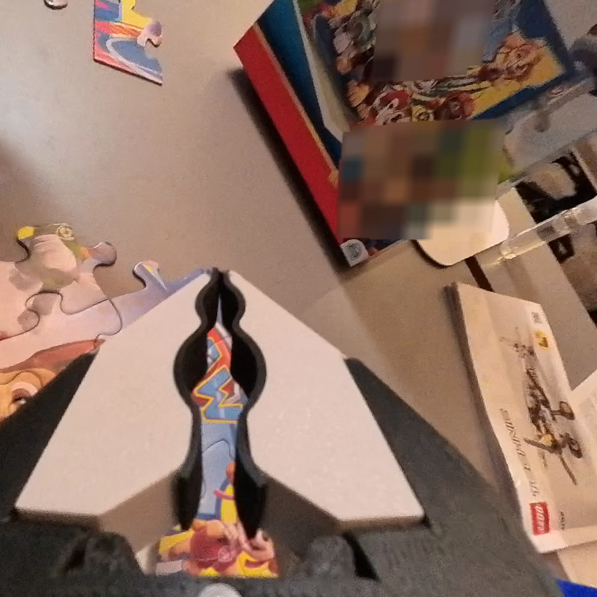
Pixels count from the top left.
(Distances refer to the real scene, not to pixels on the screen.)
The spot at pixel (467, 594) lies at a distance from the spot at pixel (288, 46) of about 31.5 centimetres.
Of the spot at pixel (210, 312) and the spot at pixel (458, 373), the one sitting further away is the spot at pixel (458, 373).
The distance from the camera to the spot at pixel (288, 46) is 29.7 centimetres.
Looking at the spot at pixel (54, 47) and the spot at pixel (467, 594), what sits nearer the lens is the spot at pixel (467, 594).
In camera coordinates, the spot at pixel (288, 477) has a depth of 6.9 centimetres.
